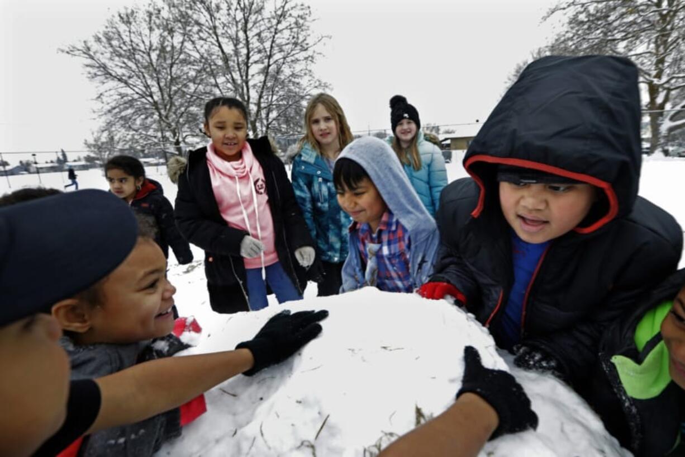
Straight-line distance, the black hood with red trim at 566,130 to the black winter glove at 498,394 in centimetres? 39.5
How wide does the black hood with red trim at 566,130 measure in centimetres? 27.2
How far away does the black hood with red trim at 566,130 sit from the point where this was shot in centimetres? 60.1
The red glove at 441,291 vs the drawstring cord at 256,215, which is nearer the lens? red glove
